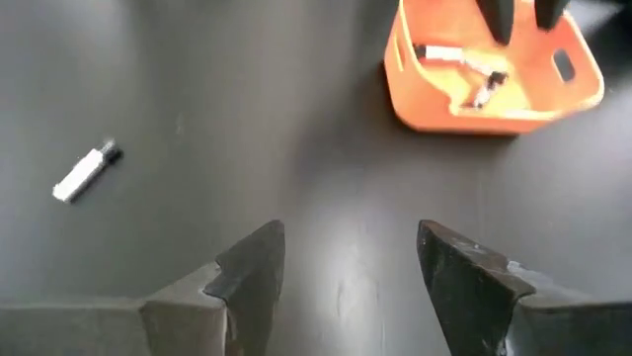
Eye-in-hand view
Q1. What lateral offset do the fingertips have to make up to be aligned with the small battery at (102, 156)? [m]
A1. Approximately 0.151 metres left.

